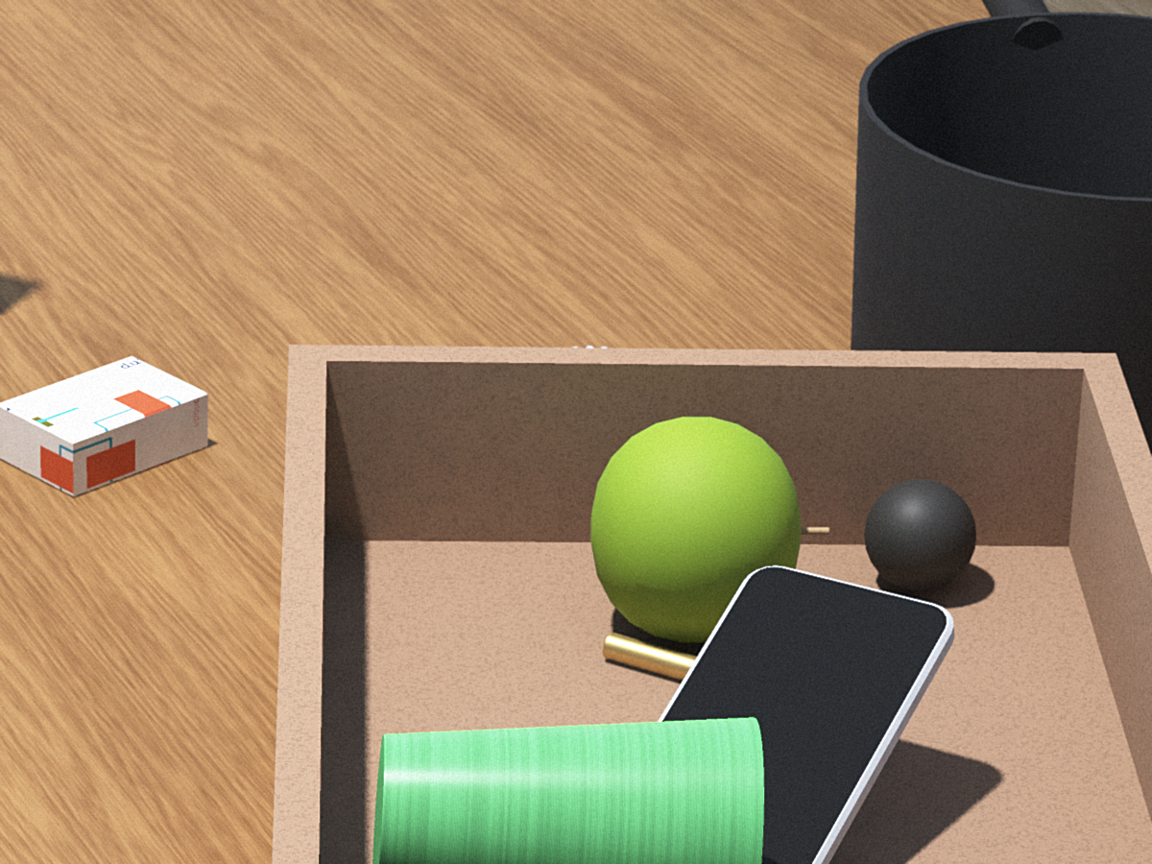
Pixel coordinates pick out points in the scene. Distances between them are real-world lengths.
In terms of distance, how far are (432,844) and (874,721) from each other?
0.183 m

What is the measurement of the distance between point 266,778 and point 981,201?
37.9cm

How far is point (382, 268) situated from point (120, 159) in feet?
0.529

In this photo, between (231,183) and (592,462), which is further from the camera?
(231,183)

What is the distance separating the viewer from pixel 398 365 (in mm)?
1690

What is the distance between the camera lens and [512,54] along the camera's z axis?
2.180 meters

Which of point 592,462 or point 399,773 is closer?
point 399,773

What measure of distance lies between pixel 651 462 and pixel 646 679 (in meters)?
0.076

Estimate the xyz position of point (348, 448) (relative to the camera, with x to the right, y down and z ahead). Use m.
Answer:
(-0.082, 0.006, 1.703)

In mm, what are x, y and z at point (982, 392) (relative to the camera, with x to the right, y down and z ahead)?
(147, -14, 1704)

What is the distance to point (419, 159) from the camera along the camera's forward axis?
2.061m

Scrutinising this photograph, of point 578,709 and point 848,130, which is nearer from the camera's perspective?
point 578,709

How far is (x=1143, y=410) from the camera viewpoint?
1781 millimetres

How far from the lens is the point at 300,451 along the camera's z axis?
5.314ft

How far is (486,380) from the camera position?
5.558ft

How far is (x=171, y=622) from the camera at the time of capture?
1.664 metres

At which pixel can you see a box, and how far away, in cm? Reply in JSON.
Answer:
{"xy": [103, 425], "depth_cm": 175.3}

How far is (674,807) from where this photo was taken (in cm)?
140.5
